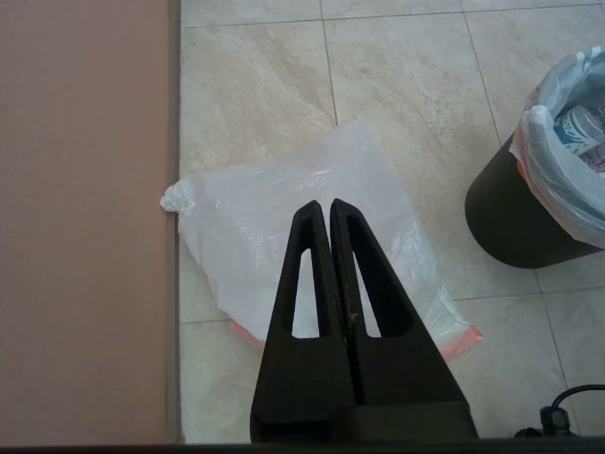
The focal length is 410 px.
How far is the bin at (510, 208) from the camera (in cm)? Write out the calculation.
Real span ≈ 18.1 cm
Edges: (481, 171), (554, 264)
Apparent span = √((554 - 481)² + (264 - 171)²) = 118 px
Depth = focal length × real span / apparent span = 410 × 18.1 / 118 = 62.9 cm
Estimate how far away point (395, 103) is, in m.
0.823
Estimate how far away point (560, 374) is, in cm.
65.3
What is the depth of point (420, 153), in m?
0.784
